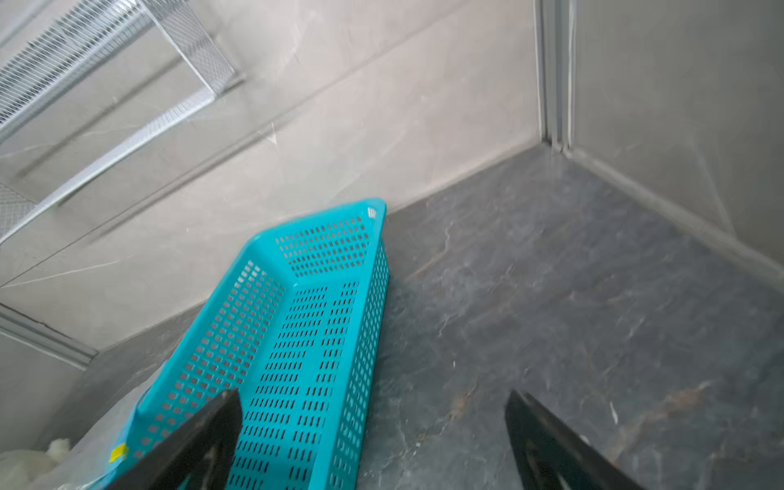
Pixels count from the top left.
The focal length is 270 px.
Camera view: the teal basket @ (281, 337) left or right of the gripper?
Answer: left
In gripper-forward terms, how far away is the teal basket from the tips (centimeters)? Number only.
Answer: 25.2
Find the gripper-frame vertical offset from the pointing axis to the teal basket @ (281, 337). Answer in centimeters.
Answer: down by 21.7
